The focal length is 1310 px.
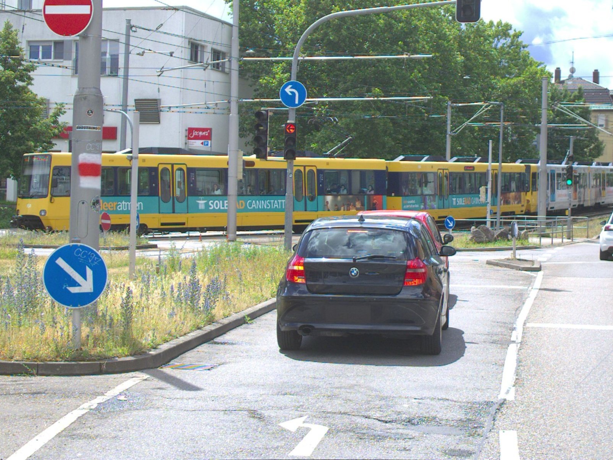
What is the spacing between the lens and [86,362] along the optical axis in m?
11.7

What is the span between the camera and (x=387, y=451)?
8.40 metres

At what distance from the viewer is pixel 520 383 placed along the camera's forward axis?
38.2ft

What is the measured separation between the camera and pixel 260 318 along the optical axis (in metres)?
16.9

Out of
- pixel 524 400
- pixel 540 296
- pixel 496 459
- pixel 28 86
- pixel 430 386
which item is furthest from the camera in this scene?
pixel 28 86

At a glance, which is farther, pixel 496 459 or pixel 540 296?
pixel 540 296

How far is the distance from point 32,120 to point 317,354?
205 ft

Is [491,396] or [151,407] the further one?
[491,396]

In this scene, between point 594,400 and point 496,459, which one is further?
point 594,400

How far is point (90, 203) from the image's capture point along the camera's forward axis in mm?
51227

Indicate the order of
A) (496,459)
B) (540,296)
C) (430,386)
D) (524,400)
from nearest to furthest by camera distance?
(496,459) → (524,400) → (430,386) → (540,296)

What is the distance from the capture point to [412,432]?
9119 millimetres

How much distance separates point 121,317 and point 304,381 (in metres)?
3.70

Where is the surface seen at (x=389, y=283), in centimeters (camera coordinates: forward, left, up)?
(1300, -82, -53)

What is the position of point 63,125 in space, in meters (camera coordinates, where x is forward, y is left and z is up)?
(72.26, 13.37, 5.71)

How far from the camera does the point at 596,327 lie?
56.8 ft

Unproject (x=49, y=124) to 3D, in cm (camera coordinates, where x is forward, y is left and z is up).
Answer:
(7204, 1410, 573)

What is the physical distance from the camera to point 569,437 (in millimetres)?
8997

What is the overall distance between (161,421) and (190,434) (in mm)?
524

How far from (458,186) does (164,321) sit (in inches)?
2165

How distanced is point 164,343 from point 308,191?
1810 inches

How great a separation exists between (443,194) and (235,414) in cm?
5716

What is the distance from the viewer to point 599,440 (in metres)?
8.85
